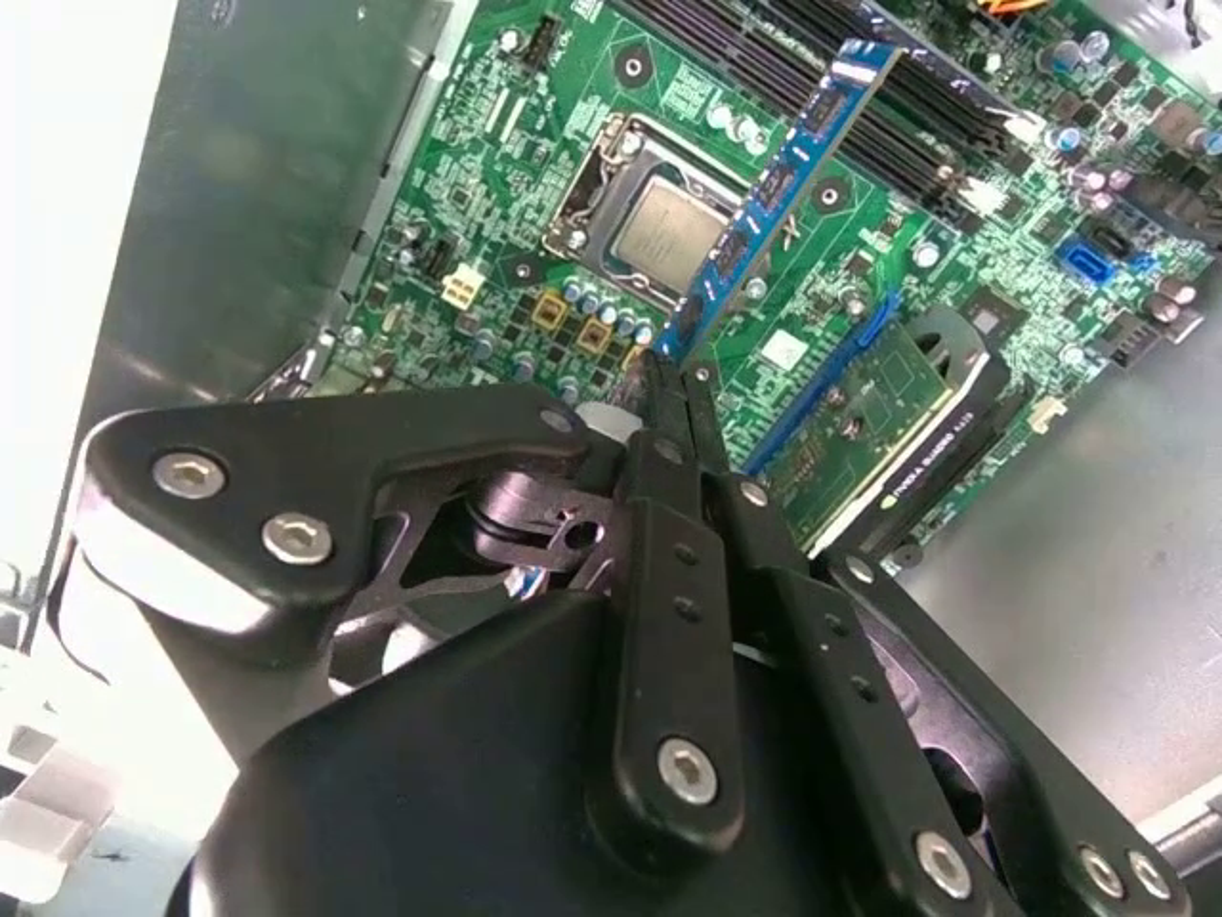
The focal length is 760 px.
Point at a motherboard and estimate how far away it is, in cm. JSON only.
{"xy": [1012, 214], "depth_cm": 24.2}
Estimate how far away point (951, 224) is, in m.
0.25
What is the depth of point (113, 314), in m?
0.14
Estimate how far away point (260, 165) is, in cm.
16.2
